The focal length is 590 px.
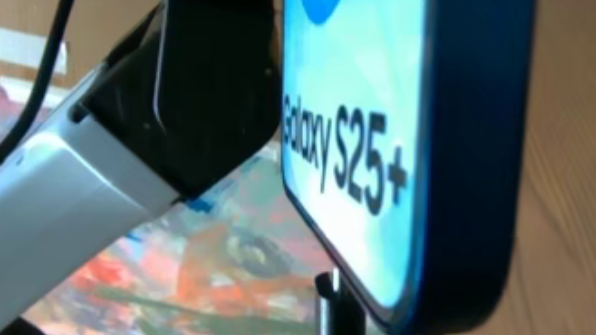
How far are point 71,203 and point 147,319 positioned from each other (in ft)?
3.431

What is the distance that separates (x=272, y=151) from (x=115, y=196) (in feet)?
2.281

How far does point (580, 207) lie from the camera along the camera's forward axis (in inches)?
17.01

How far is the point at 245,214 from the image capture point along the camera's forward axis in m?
1.009

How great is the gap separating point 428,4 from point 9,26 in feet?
2.883

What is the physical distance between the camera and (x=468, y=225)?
4.0cm

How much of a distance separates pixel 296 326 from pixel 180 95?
1.070m

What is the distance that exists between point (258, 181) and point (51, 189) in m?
0.735

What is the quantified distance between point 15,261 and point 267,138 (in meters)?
0.124

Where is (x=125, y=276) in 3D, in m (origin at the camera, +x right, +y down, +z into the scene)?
(-0.328, 0.209, 1.124)

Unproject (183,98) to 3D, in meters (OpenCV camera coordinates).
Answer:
(-0.039, -0.023, 0.205)

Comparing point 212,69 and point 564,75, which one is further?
point 564,75

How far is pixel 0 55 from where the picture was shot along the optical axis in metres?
0.835

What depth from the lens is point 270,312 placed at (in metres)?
1.183

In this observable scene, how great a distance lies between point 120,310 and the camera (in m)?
1.191

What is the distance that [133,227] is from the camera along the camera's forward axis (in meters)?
0.235

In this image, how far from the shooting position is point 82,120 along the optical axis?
0.218 m

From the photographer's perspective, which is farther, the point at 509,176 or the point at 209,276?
the point at 209,276

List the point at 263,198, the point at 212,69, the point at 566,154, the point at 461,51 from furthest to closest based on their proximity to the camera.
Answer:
the point at 263,198
the point at 566,154
the point at 212,69
the point at 461,51

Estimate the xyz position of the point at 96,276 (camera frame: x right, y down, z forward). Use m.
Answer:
(-0.384, 0.209, 1.127)

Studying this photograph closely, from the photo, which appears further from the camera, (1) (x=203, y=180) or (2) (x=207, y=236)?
(2) (x=207, y=236)

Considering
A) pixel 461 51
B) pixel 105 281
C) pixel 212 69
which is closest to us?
pixel 461 51

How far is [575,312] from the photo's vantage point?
407 mm
